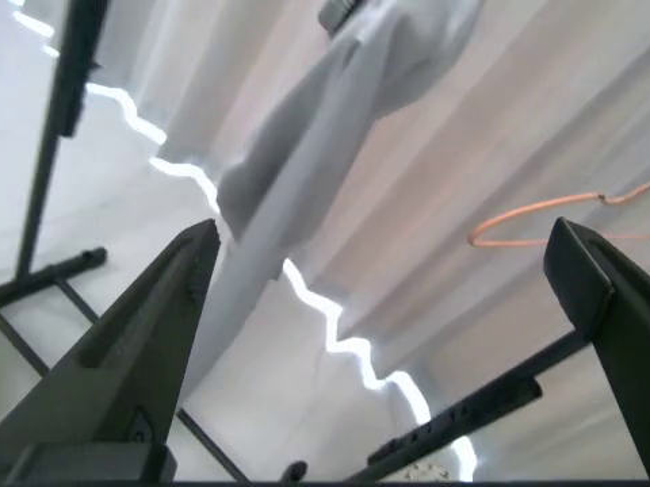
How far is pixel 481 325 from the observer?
1164 millimetres

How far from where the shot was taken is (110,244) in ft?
3.746

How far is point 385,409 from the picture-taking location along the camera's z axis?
1281 mm

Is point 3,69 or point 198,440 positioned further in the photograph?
point 3,69

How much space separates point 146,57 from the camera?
1.379 meters

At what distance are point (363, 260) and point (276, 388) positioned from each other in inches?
16.44

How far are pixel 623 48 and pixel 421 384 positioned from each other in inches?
39.86

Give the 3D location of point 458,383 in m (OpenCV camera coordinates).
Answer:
(0.394, 0.413, 1.268)

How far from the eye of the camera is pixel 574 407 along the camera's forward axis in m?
1.113

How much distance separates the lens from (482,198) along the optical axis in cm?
103.0

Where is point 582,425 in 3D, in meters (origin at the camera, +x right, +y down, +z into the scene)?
(0.684, 0.483, 1.113)

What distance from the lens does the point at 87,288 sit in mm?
1035

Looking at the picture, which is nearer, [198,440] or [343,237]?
[198,440]

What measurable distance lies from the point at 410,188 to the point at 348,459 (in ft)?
2.328

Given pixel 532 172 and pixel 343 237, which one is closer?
pixel 532 172

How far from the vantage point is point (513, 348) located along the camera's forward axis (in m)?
1.143

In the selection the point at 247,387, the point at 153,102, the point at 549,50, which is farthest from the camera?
the point at 153,102

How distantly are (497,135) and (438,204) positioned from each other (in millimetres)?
218

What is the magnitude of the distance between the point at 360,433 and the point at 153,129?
114.1 cm

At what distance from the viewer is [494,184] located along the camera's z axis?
1004 mm

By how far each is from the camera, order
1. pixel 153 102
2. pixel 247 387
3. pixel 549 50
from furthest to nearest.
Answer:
pixel 153 102 → pixel 247 387 → pixel 549 50

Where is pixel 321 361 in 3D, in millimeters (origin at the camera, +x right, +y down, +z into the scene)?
(-8, 342, 1271)

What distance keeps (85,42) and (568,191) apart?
93.0cm
